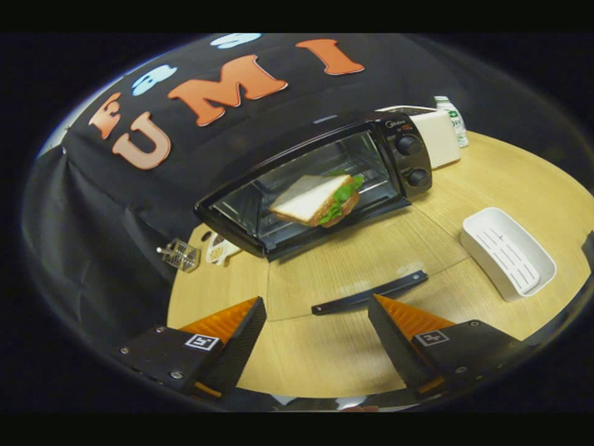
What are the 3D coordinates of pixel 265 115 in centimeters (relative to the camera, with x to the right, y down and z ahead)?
(-11.4, -41.6, 59.0)

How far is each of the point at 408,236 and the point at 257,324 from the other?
0.247 m

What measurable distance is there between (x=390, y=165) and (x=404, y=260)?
156mm

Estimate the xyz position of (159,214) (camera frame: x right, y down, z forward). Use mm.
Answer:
(-673, -58, 824)

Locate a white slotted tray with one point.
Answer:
[506, 253]

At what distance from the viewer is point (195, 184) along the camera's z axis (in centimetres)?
75.3

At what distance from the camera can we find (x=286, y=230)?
1.223 ft

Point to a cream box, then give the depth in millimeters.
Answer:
[437,138], 280 millimeters

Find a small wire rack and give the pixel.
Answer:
(182, 254)

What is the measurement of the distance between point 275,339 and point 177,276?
51.4cm

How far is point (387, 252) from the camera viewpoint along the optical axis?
26.9 centimetres

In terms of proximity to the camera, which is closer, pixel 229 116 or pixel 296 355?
pixel 296 355

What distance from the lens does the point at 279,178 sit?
0.502 meters

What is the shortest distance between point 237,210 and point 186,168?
21.24 inches

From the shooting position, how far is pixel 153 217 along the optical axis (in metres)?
0.824

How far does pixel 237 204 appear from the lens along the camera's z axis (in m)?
0.360

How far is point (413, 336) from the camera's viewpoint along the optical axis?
0.069 metres

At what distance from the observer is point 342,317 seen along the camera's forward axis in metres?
0.236

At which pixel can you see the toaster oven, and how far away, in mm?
(315, 180), 322 mm

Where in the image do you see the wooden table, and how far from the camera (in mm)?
(310, 365), 203 mm

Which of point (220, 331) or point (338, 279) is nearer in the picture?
point (220, 331)

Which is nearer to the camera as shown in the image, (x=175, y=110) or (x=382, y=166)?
(x=382, y=166)
